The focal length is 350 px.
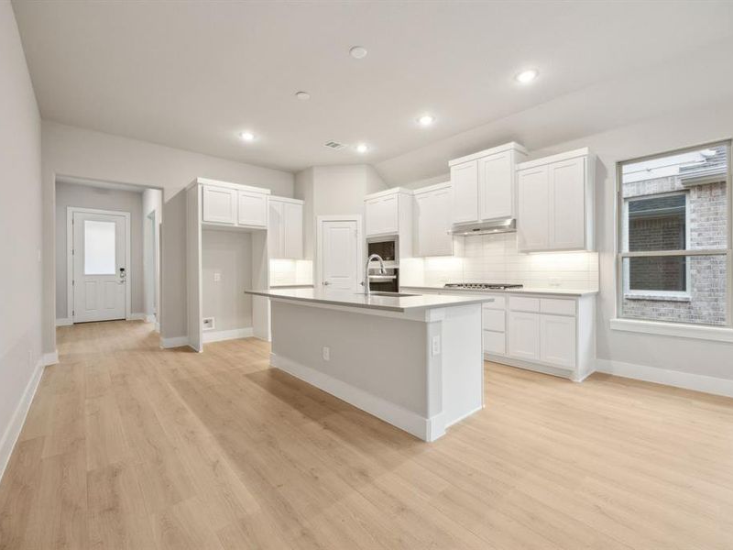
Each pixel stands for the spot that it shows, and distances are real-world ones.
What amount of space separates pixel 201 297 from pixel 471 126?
14.5 ft

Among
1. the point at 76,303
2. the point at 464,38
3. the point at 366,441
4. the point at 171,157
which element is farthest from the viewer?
the point at 76,303

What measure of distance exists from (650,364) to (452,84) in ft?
11.7

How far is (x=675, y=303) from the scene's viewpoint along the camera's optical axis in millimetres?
3596

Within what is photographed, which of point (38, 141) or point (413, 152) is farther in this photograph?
point (413, 152)

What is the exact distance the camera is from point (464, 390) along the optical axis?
269cm

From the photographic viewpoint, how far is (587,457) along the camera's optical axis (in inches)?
83.8

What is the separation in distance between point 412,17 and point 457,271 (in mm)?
3564

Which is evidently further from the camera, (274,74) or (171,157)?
(171,157)

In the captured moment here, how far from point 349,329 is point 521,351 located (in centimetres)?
222

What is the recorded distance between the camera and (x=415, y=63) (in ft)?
10.4

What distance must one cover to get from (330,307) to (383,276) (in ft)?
8.94

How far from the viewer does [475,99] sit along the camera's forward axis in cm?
384

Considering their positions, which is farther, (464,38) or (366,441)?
(464,38)

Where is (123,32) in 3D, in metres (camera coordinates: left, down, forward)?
(1.93, -1.93, 2.75)

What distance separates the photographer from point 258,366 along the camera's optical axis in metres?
4.21

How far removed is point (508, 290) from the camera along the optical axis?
4.08 m

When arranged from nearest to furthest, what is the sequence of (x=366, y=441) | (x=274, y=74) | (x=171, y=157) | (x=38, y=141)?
1. (x=366, y=441)
2. (x=274, y=74)
3. (x=38, y=141)
4. (x=171, y=157)

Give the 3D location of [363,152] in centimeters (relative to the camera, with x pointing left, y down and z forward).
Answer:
(5, -199, 563)

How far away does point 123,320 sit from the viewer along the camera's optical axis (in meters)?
8.14

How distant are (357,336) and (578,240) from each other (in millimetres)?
2733

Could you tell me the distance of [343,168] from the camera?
6.29 m

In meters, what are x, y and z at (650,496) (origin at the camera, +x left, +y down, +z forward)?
(-1.44, 1.12, 1.76)
